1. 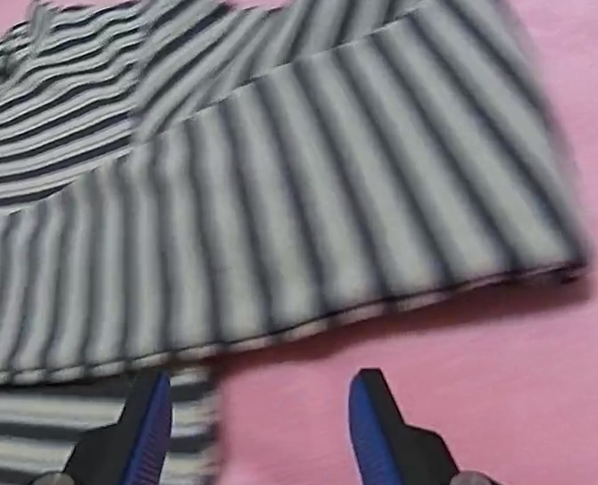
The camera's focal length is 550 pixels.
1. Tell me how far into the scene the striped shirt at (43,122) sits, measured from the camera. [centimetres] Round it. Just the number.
30
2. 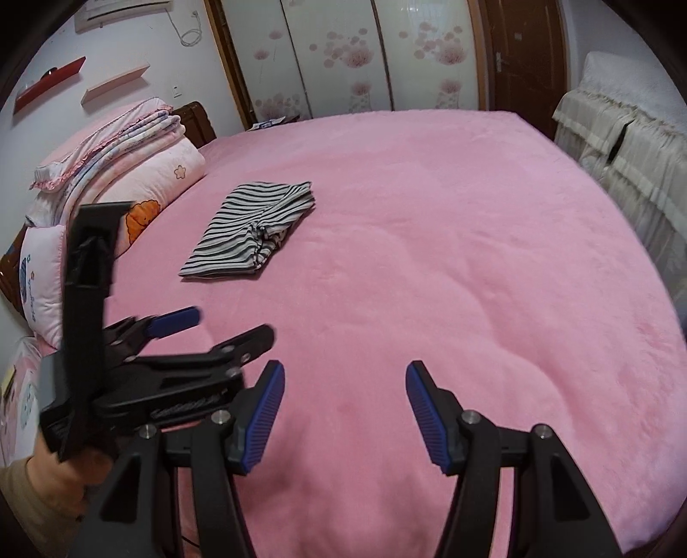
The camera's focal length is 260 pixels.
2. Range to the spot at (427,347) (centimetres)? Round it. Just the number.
28
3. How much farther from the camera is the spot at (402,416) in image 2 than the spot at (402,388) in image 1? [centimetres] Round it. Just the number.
7
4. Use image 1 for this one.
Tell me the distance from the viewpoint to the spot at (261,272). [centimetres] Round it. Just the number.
19
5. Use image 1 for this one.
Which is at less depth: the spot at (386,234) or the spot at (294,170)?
spot at (386,234)
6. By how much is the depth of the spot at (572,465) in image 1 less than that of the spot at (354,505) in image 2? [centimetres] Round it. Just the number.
5
